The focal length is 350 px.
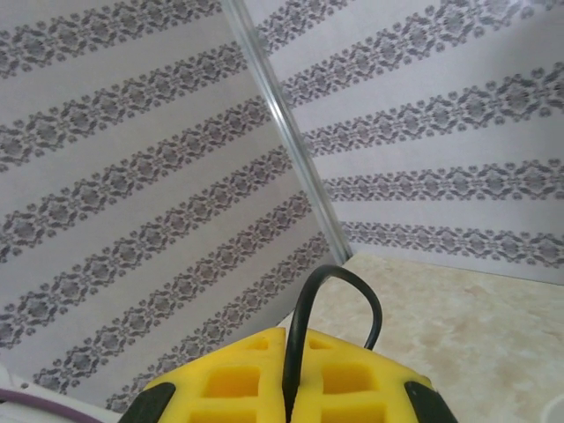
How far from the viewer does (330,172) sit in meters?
0.897

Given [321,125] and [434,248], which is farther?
[321,125]

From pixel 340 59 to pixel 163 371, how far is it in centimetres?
75.7

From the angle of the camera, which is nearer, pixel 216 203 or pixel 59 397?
pixel 59 397

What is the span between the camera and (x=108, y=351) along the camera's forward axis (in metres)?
0.689

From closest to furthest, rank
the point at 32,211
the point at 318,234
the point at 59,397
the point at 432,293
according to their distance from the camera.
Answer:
the point at 59,397, the point at 32,211, the point at 432,293, the point at 318,234

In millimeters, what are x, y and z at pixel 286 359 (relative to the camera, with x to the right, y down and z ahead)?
(1, 30, 72)

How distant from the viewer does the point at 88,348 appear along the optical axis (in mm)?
668

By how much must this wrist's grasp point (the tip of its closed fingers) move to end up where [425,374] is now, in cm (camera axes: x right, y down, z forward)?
(23.0, 22.2, 46.1)

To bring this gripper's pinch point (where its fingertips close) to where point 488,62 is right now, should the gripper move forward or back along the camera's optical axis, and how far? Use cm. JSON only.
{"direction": "forward", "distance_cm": 41.1}

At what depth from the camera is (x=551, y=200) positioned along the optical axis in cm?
53.7

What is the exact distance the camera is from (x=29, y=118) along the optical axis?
603 millimetres

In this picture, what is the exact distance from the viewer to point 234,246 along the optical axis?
2.754ft

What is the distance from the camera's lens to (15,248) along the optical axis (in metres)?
0.599

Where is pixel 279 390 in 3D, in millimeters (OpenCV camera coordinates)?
(0, 31, 62)

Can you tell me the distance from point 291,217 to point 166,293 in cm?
36.7

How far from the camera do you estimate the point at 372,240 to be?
2.999 feet

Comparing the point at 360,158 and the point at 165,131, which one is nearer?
the point at 165,131

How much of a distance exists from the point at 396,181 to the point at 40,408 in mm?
687

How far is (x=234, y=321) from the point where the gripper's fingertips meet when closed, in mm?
792

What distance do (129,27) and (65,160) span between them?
296 mm

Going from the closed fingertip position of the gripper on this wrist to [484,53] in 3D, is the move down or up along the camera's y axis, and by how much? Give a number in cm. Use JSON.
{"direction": "up", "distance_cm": 27.4}

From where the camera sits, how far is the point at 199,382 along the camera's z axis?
65 millimetres

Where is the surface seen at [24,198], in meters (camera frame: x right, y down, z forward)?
(-0.454, -0.029, 0.604)

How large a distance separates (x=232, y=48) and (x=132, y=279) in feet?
1.868

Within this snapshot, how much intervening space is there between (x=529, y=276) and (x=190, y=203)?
2.255 ft

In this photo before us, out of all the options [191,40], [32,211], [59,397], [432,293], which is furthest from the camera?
[191,40]
